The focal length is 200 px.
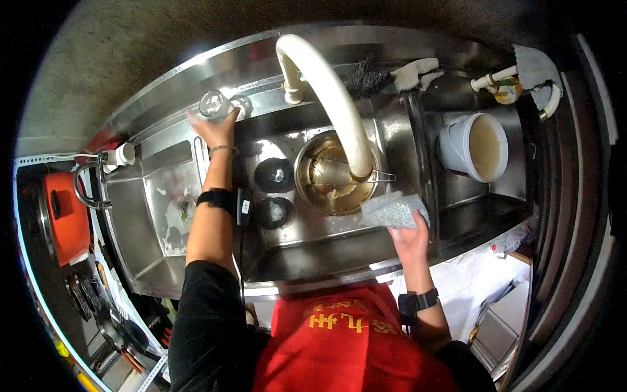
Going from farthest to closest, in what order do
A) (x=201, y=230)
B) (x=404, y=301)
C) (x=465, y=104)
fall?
(x=465, y=104)
(x=404, y=301)
(x=201, y=230)

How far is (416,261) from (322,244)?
16.27 inches

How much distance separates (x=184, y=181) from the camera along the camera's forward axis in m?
0.694

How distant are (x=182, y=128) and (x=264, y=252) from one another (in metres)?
0.495

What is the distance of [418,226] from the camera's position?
15.10 inches

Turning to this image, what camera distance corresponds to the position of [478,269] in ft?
4.763

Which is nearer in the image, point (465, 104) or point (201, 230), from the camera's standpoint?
point (201, 230)

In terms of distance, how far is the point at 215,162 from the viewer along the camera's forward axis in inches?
13.30

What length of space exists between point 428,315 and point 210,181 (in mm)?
503

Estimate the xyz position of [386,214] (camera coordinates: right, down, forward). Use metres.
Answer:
(0.155, 0.056, 0.439)

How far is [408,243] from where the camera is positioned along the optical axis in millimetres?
401

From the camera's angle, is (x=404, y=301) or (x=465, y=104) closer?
(x=404, y=301)

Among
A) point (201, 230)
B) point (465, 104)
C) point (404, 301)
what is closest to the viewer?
point (201, 230)

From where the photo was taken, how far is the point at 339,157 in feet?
2.323

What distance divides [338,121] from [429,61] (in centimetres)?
44.3

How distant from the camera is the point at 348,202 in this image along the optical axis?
0.651 metres

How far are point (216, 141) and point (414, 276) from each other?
487 mm

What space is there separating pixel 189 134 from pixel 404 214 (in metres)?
0.560

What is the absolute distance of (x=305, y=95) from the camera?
1.385 ft

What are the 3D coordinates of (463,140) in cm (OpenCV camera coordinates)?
(45.8, -15.7, 49.9)

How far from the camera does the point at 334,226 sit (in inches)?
28.32

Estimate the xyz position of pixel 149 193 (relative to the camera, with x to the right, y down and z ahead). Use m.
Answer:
(-0.803, 0.016, 0.695)
